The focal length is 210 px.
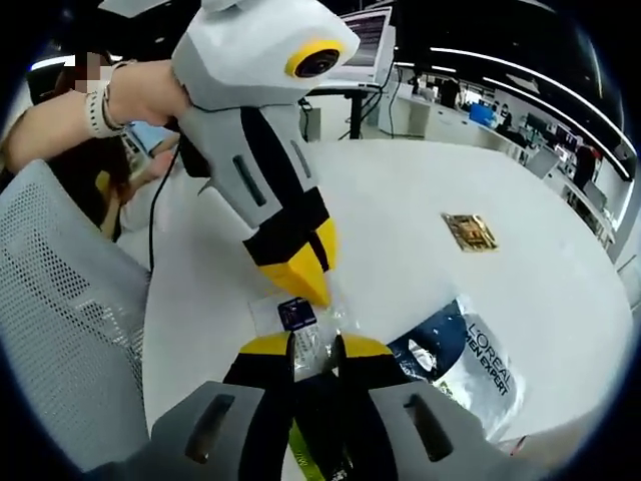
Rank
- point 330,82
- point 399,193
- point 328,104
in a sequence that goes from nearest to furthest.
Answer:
point 399,193 < point 330,82 < point 328,104

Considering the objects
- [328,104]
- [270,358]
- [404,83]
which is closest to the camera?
[270,358]

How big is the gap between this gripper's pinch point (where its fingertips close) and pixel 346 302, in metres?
0.022

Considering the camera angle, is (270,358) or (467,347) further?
(467,347)

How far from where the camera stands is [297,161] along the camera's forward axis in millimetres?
123

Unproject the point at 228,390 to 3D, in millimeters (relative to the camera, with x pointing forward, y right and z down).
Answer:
(53, -29, 49)

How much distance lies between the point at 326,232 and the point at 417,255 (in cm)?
9.5

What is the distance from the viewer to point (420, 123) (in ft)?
8.779

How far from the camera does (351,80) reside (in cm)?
41.8

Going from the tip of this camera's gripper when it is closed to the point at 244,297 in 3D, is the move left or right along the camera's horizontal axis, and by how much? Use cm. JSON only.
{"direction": "left", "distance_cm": 6.4}

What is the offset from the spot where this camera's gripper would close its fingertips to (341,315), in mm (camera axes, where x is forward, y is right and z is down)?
(8, 5, -6)

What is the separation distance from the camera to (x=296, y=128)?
0.411 feet

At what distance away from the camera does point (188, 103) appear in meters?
0.067

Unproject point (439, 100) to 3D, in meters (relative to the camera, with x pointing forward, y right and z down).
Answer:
(2.718, 2.201, -2.542)

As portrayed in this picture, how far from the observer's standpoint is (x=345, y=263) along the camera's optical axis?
0.170 meters

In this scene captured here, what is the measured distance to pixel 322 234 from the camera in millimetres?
133

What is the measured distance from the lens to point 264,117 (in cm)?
10.4

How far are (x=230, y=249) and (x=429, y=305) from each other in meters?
0.172

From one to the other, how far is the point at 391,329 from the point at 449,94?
4.361 metres

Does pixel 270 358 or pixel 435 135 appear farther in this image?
pixel 435 135

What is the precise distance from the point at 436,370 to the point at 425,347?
0.060ft

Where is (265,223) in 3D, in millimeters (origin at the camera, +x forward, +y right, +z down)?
(97, -24, -8)

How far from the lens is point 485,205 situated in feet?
0.818

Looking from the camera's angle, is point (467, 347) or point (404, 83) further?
point (404, 83)

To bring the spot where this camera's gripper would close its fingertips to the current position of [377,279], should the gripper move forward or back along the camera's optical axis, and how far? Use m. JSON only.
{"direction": "forward", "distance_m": 0.030}

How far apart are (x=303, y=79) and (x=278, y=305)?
13.7 cm

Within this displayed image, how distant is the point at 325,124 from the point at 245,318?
6.080 ft
